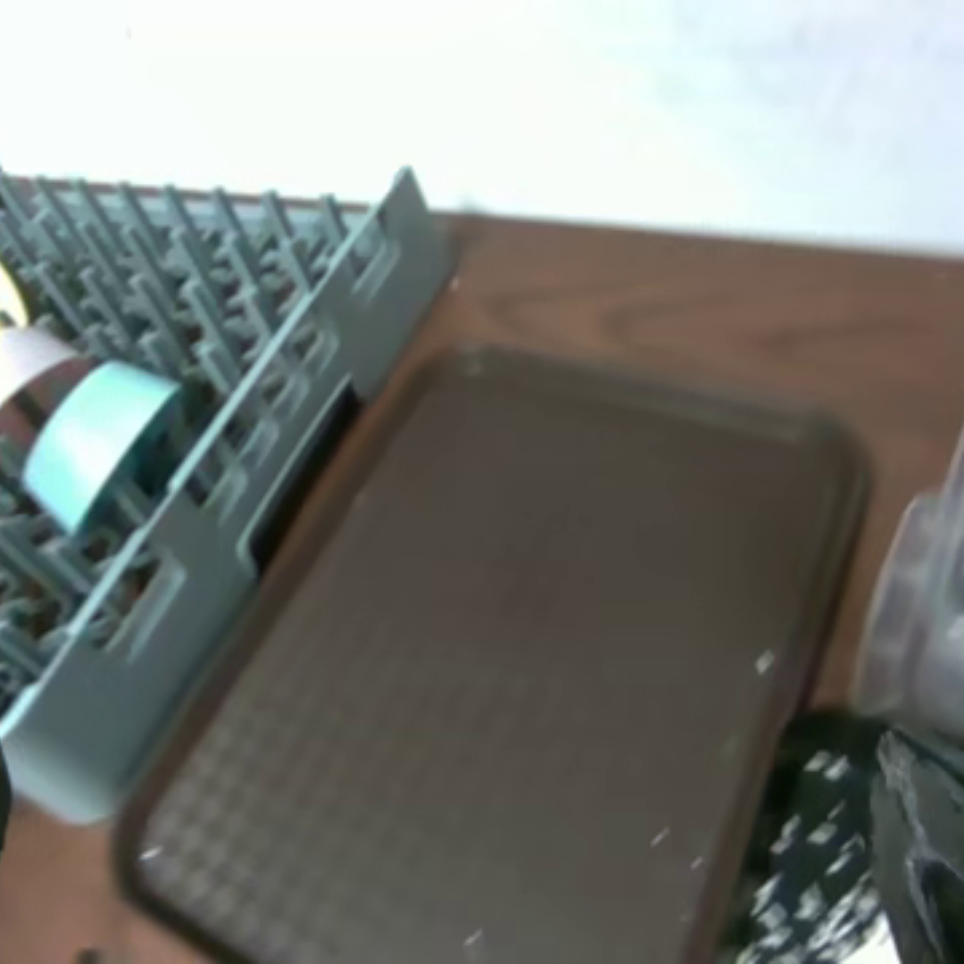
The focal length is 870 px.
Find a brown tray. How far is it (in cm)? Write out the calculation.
Pixel: (459, 780)
Edges: (260, 596), (767, 770)
Apparent span = sqrt((767 - 260)^2 + (770 - 596)^2) = 536 px
True span: about 29.4 cm
Depth = focal length * true span / apparent span = 870 * 29.4 / 536 = 47.7 cm
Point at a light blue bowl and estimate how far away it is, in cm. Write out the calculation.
Pixel: (113, 416)
Edges: (46, 508), (147, 373)
Apparent span = sqrt((147 - 46)^2 + (508 - 373)^2) = 169 px
True span: about 10.1 cm
Depth = focal length * true span / apparent span = 870 * 10.1 / 169 = 52.0 cm
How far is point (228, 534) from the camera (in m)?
0.522
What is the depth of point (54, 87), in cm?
85.1
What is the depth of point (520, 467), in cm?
54.9
